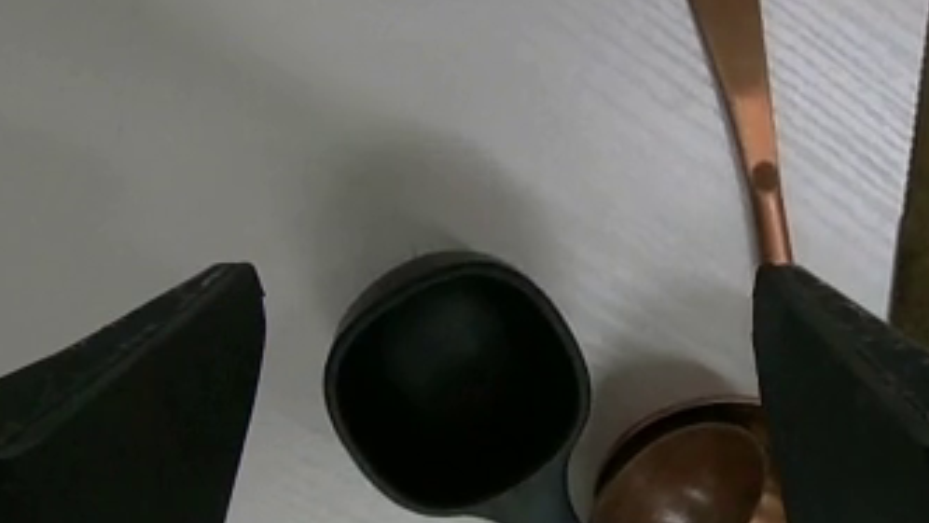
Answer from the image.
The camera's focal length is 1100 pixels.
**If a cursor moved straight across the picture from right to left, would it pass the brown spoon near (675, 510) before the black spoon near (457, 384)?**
yes

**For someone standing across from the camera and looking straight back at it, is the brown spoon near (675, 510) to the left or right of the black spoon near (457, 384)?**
left

